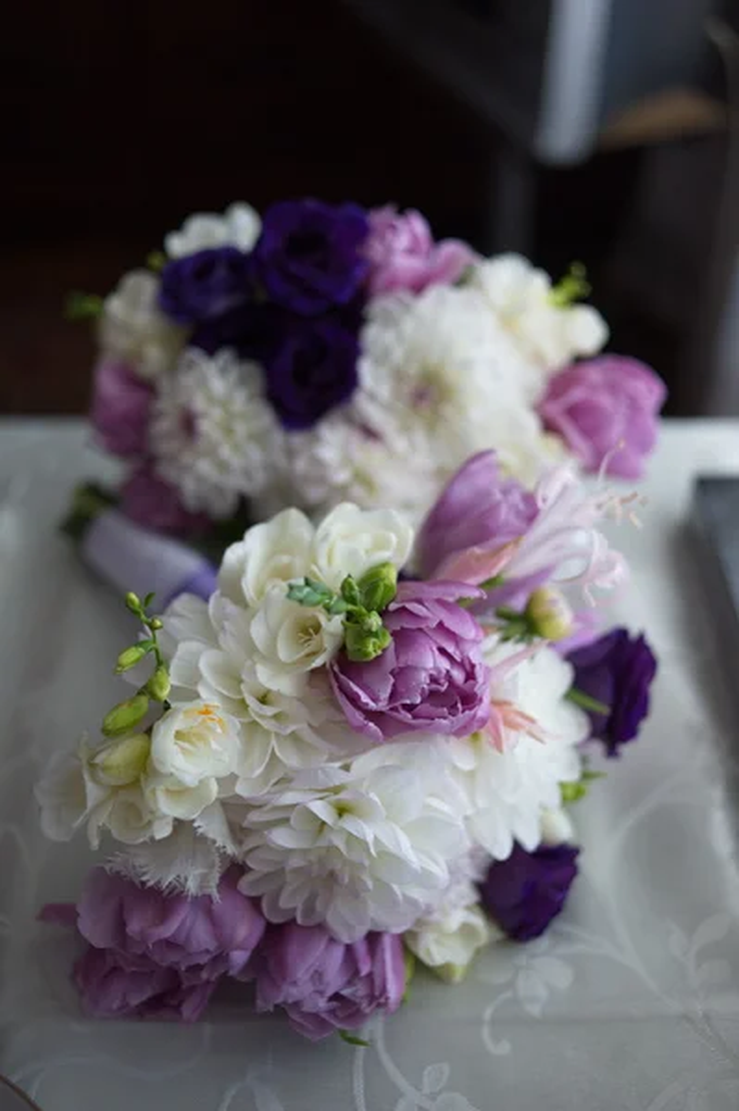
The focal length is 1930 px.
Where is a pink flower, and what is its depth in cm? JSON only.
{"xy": [606, 413], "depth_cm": 95.4}
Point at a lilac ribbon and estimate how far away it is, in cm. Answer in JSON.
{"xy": [145, 560], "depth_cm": 95.0}
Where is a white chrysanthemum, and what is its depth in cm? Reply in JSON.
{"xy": [358, 843], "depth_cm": 69.8}
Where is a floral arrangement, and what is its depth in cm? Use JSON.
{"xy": [354, 752], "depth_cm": 70.9}
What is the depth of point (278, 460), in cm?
93.1
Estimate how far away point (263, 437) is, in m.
0.928
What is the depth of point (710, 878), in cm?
81.4
